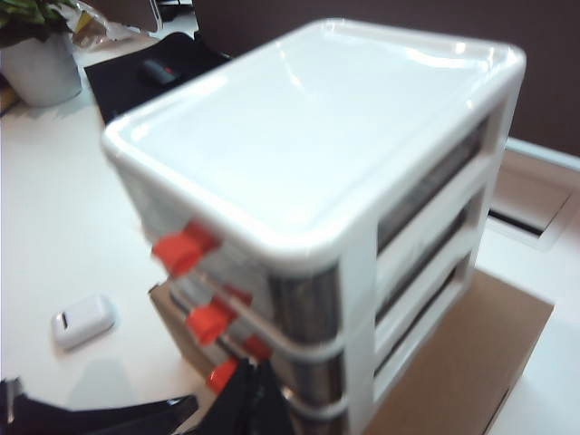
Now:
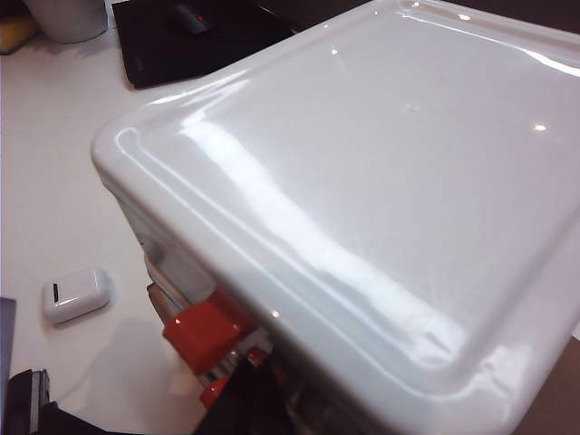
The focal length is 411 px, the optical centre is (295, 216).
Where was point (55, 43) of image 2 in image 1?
[34, 108]
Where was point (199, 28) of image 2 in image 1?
[168, 78]
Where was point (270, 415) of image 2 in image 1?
on the gripper
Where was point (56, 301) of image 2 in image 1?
[66, 327]
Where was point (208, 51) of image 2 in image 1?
hidden
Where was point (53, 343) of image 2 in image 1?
[66, 366]
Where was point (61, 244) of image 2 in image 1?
[63, 281]
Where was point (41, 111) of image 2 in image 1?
[29, 170]
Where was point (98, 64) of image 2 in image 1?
[77, 122]
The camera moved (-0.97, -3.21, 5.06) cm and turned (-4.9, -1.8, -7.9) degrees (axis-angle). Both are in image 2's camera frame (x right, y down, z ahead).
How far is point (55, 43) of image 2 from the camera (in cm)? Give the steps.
In image 1: (34, 108)
Lens distortion: small
Corrected for the turn = (34, 108) rotated by (4.9, 1.8, 7.9) degrees = (64, 37)
Disparity in x = 64 − 55 = 9 px, too small to triangulate
Depth by eye ≈ 80.5 cm
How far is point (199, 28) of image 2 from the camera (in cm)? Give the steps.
In image 1: (168, 78)
Lens distortion: small
Corrected for the turn = (168, 78) rotated by (4.9, 1.8, 7.9) degrees = (201, 23)
Disparity in y = 23 − 28 = -5 px, too small to triangulate
Depth by eye ≈ 73.5 cm
